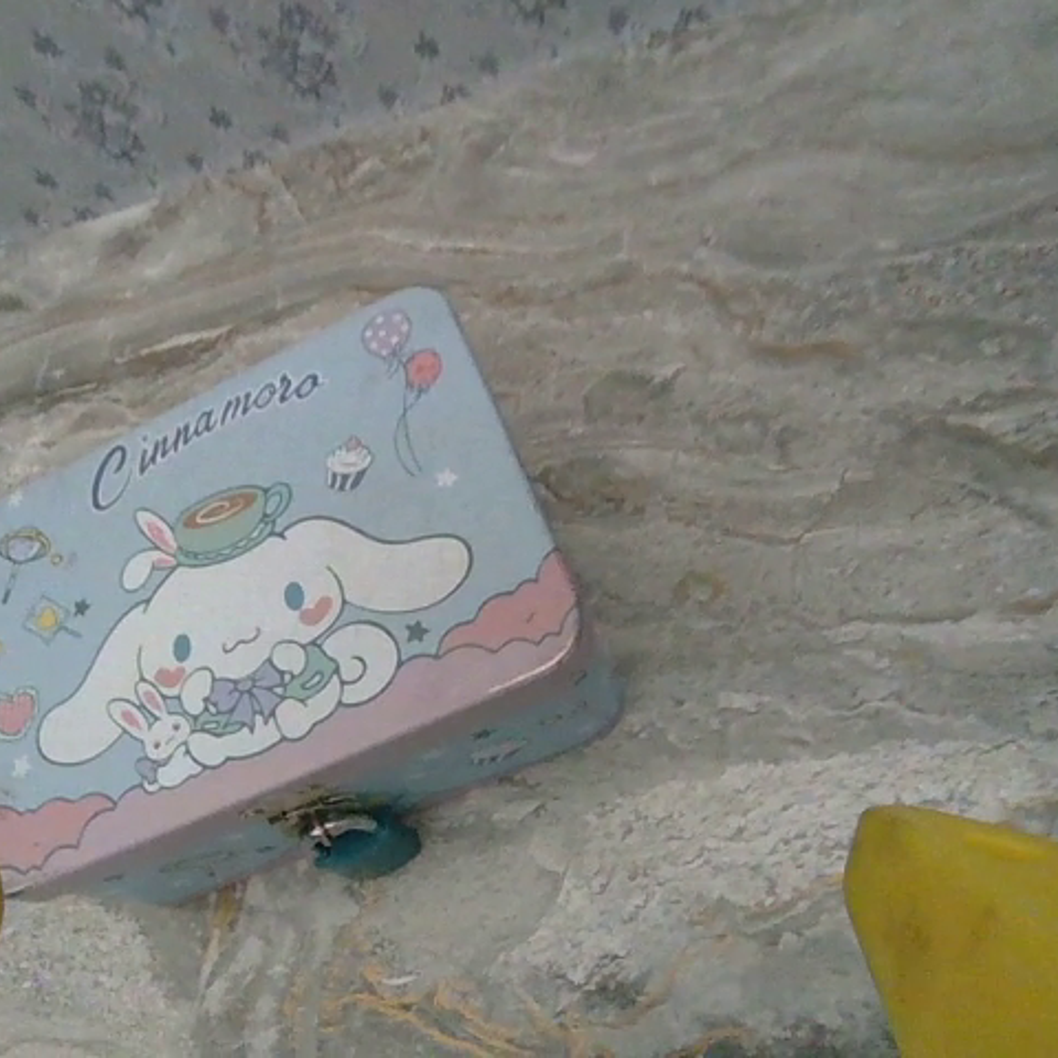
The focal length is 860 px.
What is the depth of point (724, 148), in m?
0.34
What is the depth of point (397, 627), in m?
0.21
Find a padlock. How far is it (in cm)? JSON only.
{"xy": [355, 840], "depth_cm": 23.9}
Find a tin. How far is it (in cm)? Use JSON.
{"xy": [258, 585], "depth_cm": 23.0}
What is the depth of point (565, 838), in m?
0.25
